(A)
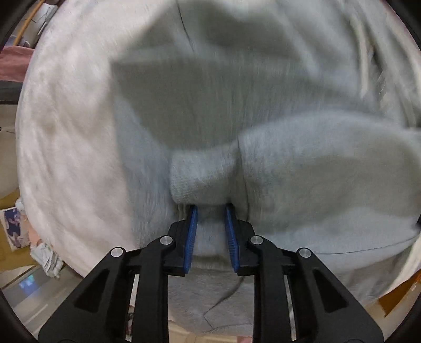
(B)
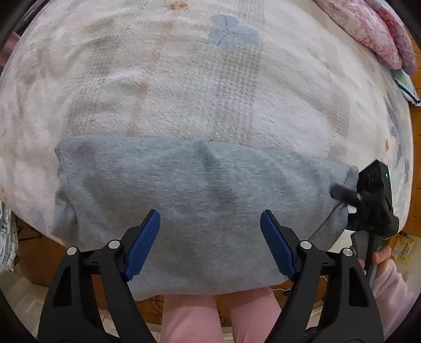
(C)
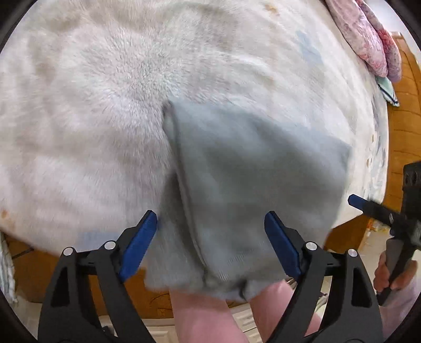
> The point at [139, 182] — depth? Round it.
13 cm
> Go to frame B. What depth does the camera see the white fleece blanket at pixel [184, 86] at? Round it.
17 cm
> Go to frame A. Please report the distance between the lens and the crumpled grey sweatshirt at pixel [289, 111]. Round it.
10 cm
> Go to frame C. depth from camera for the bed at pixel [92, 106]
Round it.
10 cm
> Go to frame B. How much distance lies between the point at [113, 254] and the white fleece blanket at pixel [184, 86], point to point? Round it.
17 cm
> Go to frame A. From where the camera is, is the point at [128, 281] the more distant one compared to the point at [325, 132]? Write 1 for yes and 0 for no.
0
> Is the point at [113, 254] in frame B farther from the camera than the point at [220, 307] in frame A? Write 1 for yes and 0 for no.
0
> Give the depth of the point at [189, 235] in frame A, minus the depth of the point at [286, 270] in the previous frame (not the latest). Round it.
2 cm
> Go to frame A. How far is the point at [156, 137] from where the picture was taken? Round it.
12 cm
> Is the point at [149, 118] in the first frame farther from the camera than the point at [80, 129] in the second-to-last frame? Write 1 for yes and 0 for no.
0
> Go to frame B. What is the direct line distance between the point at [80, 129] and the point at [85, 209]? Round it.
9 cm
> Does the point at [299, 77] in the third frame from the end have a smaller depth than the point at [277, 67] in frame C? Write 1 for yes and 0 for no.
1
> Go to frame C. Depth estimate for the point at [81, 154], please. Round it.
11 cm
